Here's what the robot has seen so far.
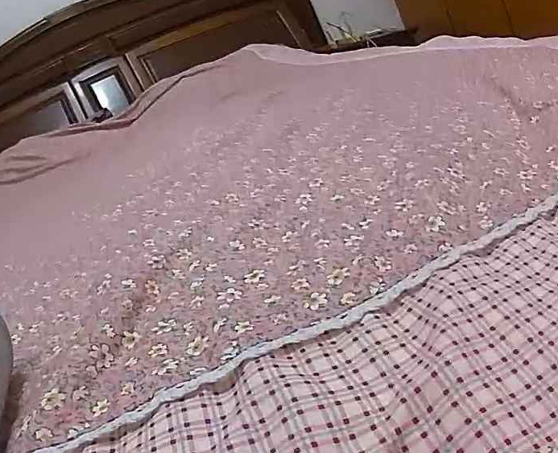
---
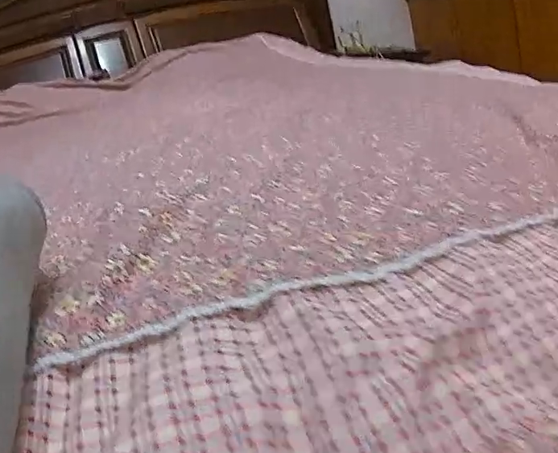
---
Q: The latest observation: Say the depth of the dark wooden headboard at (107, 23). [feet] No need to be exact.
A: Roughly 7 ft from the viewpoint.
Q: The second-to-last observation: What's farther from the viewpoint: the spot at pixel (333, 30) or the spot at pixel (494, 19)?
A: The spot at pixel (333, 30), I'd say.
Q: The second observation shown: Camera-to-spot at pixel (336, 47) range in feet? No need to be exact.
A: Depth: 9 ft.
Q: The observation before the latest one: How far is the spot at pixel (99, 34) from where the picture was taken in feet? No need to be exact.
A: It's about 7 ft away.
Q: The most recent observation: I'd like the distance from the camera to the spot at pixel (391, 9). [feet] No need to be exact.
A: Roughly 9 ft from the viewpoint.
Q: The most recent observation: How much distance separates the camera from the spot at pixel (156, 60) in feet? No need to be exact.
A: The camera is 7 ft from the spot at pixel (156, 60).
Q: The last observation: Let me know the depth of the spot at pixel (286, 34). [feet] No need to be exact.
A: Maybe 8 ft.
